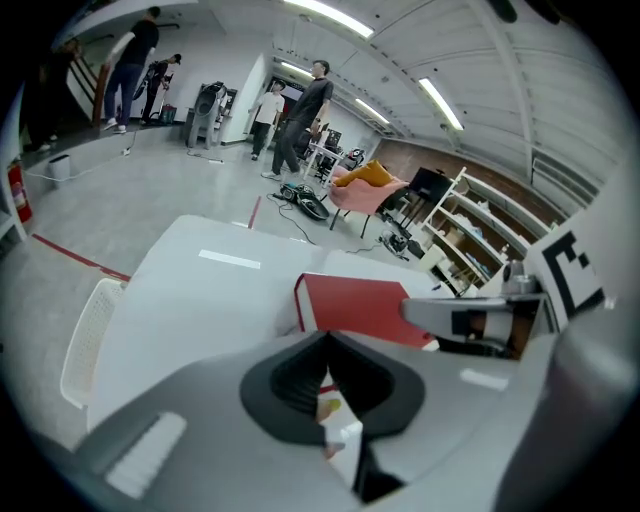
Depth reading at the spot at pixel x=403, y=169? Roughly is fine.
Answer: 411 centimetres
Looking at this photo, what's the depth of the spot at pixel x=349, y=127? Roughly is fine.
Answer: 428 centimetres
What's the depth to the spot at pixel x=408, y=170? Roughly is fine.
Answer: 394 centimetres
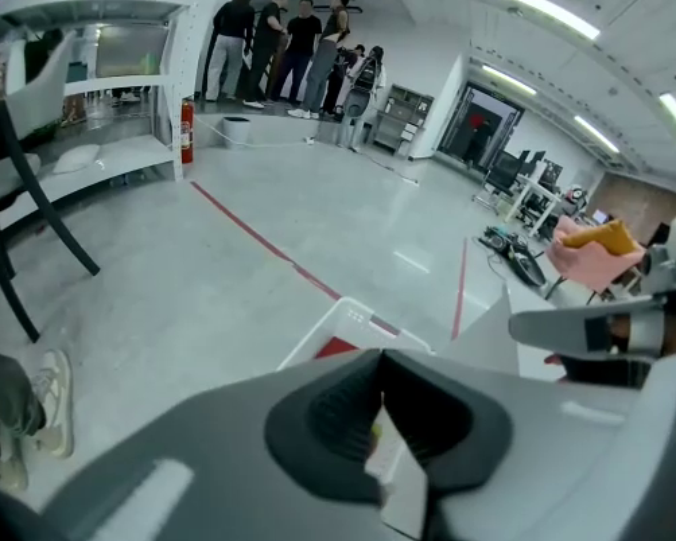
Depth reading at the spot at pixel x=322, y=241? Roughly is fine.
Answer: 98 centimetres
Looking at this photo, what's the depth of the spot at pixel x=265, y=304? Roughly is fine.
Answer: 68 centimetres
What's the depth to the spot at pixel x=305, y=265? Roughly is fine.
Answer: 84 centimetres
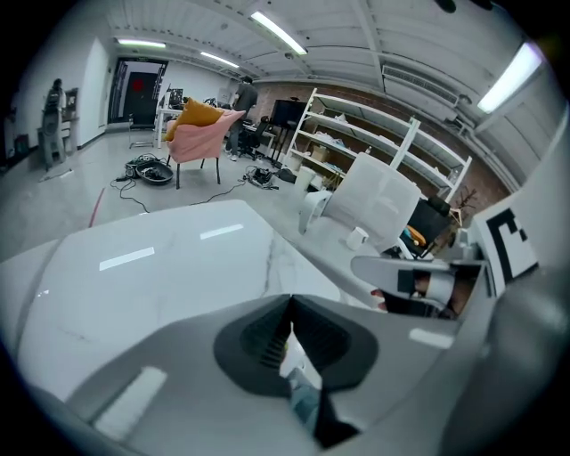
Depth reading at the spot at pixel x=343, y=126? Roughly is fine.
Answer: 202 centimetres
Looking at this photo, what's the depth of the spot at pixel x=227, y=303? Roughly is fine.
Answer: 22 centimetres
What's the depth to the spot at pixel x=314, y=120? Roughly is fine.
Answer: 253 centimetres
